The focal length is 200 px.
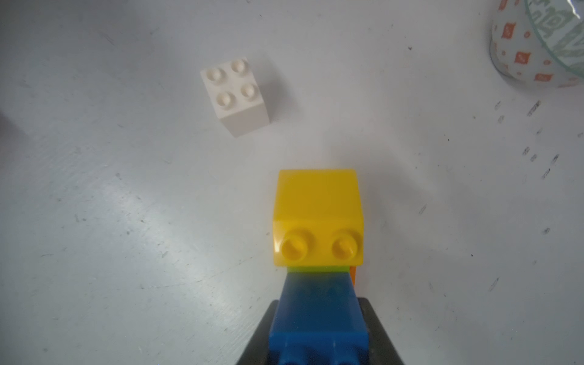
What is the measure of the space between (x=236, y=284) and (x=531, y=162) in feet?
0.978

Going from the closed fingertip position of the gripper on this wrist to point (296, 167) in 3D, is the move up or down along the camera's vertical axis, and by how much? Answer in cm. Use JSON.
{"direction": "up", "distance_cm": 6.6}

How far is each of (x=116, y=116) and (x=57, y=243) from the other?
0.095 m

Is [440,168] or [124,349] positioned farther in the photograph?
[440,168]

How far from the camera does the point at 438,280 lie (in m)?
0.184

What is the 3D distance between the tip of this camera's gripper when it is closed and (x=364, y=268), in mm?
98

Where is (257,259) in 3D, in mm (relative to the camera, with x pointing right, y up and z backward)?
(-32, -55, -165)

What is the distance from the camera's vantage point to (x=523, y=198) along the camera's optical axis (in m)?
0.199

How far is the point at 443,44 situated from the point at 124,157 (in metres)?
0.289

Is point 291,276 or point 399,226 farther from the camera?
point 399,226

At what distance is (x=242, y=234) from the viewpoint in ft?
0.537

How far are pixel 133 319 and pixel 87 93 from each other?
16.1 cm

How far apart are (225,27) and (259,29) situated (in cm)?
2.7

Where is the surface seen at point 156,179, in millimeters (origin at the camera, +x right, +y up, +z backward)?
(-108, 5, -157)

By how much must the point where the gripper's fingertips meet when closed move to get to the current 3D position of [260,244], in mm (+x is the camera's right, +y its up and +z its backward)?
(-35, 7, -71)

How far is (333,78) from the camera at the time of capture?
178 mm

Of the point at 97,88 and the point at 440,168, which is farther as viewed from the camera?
the point at 440,168

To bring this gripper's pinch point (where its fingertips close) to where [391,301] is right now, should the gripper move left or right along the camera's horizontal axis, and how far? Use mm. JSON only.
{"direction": "right", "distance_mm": 76}

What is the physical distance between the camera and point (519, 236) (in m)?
0.197

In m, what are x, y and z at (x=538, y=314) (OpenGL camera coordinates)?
(0.233, -0.115, -0.196)

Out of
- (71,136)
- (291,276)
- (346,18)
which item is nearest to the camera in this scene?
(291,276)

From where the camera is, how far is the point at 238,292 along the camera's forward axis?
162 millimetres

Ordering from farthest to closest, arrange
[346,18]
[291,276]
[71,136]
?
1. [346,18]
2. [71,136]
3. [291,276]

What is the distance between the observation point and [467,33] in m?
0.194

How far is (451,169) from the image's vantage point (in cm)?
19.0

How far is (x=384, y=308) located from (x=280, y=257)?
0.141 meters

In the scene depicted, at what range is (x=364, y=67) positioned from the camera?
182 millimetres
